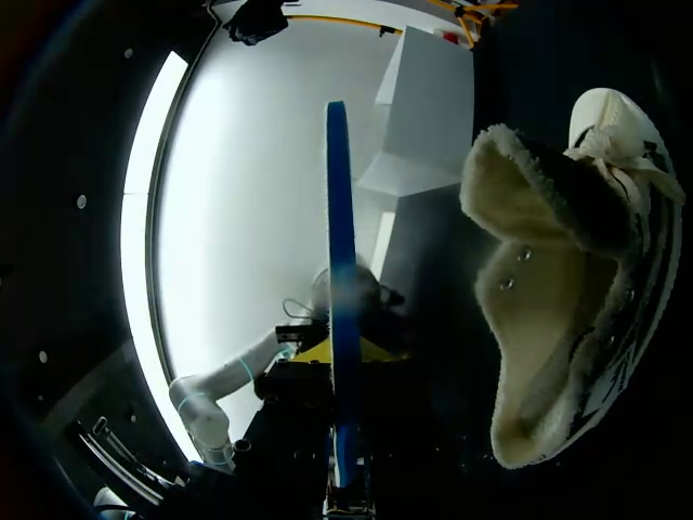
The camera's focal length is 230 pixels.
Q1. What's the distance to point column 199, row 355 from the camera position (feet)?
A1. Its depth is about 5.7 feet.

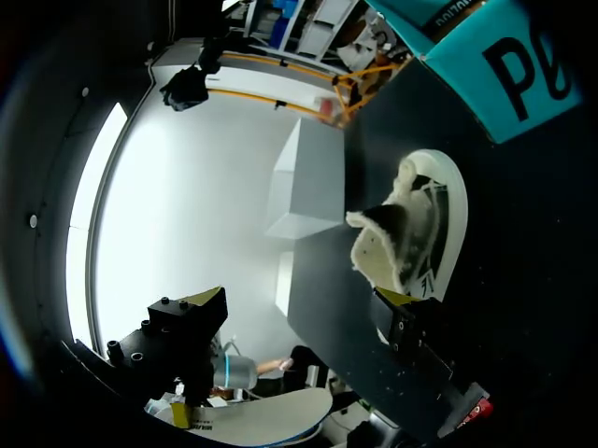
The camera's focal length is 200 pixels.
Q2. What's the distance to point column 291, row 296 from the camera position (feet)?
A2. Its depth is about 2.6 feet.

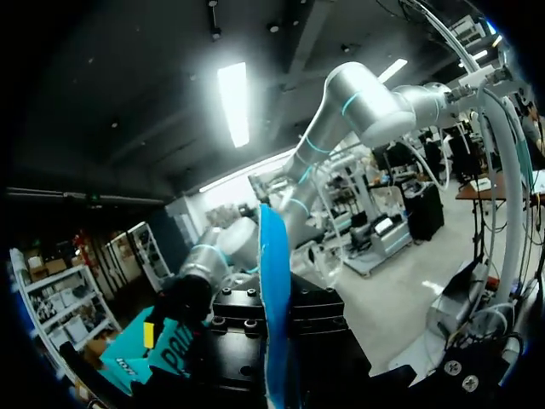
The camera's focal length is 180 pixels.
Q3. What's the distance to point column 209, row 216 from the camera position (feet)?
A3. Its depth is about 22.2 feet.

